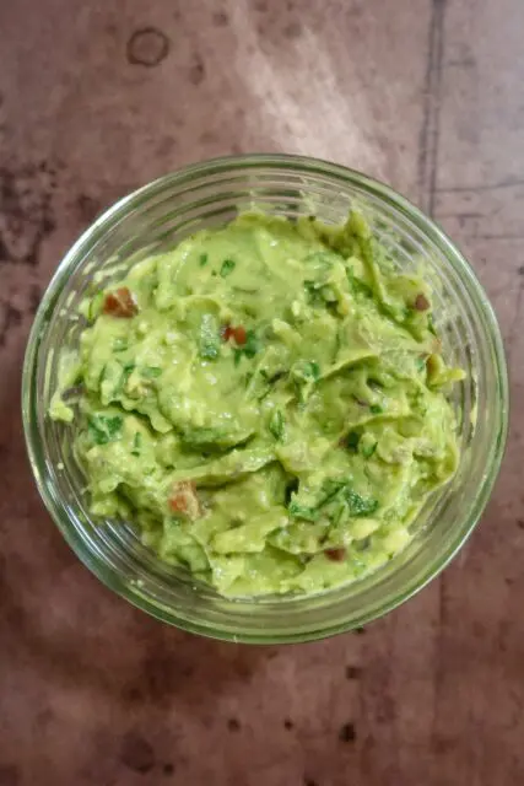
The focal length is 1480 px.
**Question:** How much jaw opening does the mashed avocado require? In cm, please.
**Answer:** 9.8

**Question:** will need to grip the bowl rim, how wide is it
In cm, please.
**Answer:** 12.6

**Question:** narrower than 6 cm, the clear glass?
**Answer:** no

**Question:** For this image, determine the depth of the mashed avocado. In cm, please.
**Answer:** 36.2

**Question:** How much distance separates the camera from the clear glass? In cm, please.
**Answer:** 40.7

